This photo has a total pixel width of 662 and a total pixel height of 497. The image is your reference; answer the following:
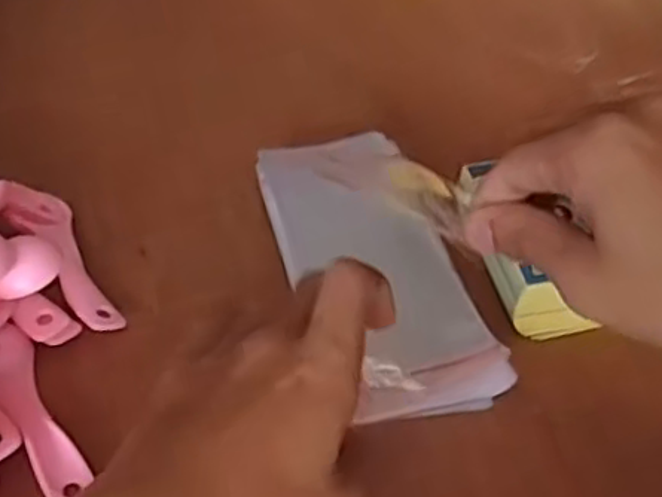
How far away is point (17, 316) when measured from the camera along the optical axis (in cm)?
40.9

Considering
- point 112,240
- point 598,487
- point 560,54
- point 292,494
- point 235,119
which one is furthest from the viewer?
point 560,54

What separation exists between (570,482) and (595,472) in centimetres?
1.3

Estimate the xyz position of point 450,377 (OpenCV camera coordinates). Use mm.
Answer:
(52, 56, 383)

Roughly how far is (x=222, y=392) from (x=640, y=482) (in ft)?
0.637

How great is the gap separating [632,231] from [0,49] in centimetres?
49.0

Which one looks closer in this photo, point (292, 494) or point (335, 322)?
point (292, 494)

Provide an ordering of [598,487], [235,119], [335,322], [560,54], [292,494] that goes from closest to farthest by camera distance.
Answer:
[292,494] → [335,322] → [598,487] → [235,119] → [560,54]

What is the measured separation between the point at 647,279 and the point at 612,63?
1.247 ft

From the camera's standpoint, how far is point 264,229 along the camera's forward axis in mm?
479

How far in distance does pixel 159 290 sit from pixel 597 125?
245 millimetres

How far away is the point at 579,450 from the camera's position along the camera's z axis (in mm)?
383

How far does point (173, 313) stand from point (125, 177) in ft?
0.390

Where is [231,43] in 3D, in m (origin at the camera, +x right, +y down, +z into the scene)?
(-0.072, -0.147, 0.624)

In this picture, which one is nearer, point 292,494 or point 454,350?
point 292,494

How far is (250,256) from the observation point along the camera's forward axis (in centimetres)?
46.5

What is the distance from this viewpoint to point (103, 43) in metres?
0.622

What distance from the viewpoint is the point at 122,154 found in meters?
0.538

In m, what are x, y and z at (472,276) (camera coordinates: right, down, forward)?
(0.070, 0.014, 0.441)

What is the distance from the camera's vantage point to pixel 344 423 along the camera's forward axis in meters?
0.287

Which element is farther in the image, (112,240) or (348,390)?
(112,240)

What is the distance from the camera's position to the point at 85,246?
0.463 m

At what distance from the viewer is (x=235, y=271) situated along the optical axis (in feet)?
1.498
